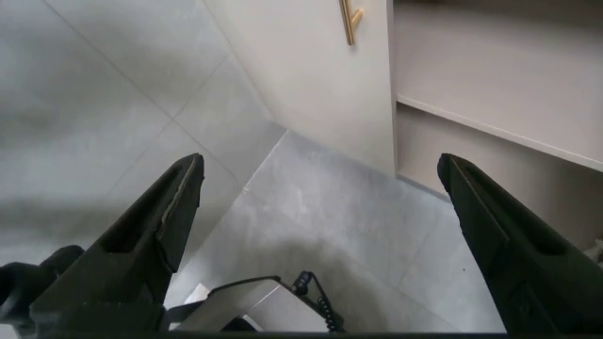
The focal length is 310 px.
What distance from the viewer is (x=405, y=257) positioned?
2.642 feet

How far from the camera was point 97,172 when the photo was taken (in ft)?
2.043

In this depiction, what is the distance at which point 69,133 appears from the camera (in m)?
0.546

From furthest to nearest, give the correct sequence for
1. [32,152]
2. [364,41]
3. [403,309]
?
1. [403,309]
2. [32,152]
3. [364,41]

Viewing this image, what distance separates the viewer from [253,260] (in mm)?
966

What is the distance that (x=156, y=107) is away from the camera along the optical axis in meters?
0.633

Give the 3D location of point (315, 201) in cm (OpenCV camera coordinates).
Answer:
(4.4, 10.0, 95.6)

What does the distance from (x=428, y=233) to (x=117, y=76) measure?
0.786m

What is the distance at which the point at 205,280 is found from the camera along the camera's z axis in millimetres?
1009

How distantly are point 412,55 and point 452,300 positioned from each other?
56.9 cm

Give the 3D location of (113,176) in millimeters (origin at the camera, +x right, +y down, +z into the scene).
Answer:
(-399, 14, 652)

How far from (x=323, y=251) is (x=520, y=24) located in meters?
0.686

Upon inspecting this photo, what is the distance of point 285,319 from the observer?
1.941 ft

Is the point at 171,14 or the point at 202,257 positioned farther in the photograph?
the point at 202,257

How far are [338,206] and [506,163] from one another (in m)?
0.439

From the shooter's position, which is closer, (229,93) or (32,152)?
(32,152)

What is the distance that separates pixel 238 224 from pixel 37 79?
671 millimetres

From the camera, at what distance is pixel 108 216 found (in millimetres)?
693

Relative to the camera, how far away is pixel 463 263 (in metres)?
0.748

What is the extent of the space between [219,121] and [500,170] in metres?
0.688

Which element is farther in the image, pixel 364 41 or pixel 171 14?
pixel 171 14

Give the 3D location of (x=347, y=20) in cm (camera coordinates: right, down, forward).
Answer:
(4.9, -15.8, 32.4)

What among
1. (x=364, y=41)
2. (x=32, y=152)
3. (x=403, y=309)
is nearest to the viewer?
(x=364, y=41)
